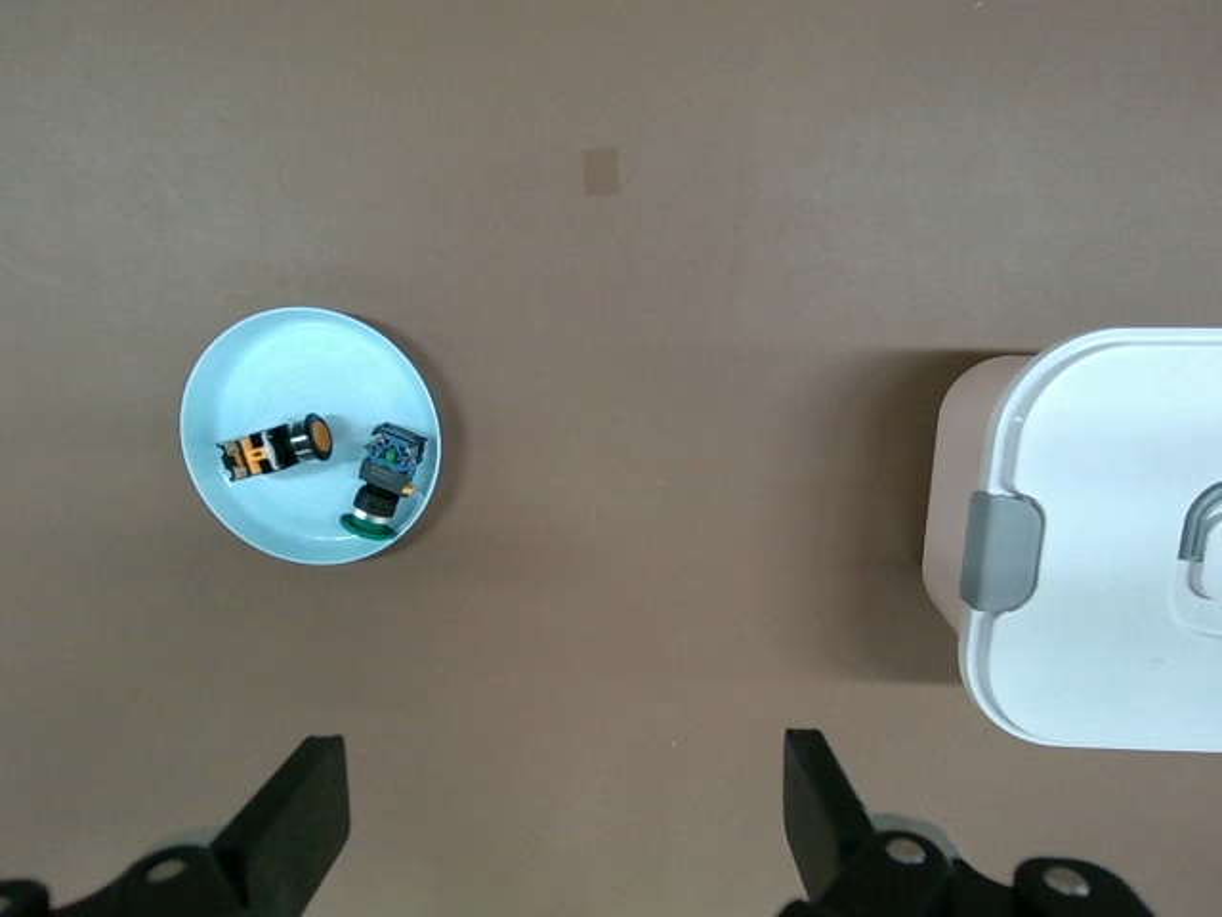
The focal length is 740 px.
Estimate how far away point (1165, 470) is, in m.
0.380
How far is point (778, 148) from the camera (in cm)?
49.5
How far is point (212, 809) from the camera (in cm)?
60.8
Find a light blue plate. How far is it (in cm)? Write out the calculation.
Position in the image: (212, 373)
Edge pixels: (180, 436), (442, 436)
Size in the image = 442 − 180 = 262 px
True size ≈ 18.7 cm
Depth = focal length × true size / size in the image = 740 × 18.7 / 262 = 52.8 cm
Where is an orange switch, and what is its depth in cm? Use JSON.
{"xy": [275, 447], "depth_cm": 50.3}
